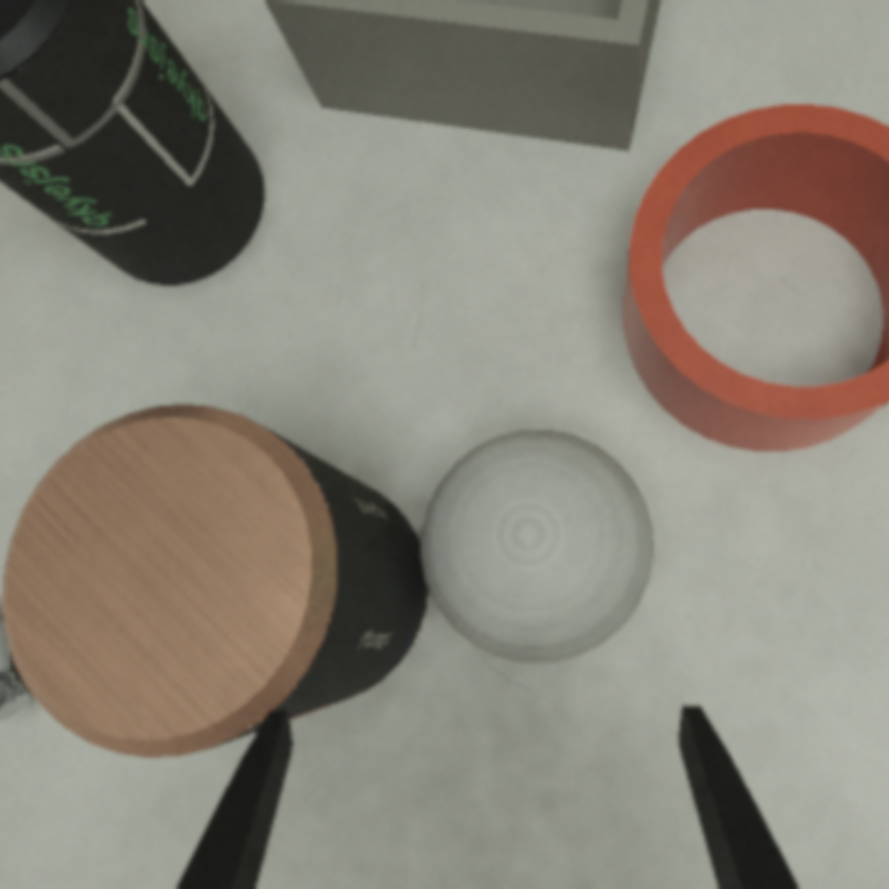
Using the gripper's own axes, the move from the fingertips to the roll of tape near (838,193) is 0.11 m right, 0.06 m up and 0.17 m forward.
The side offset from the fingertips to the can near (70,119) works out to 0.10 m left.
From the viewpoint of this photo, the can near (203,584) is 0.17 m away.
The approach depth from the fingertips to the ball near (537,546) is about 0.08 m.
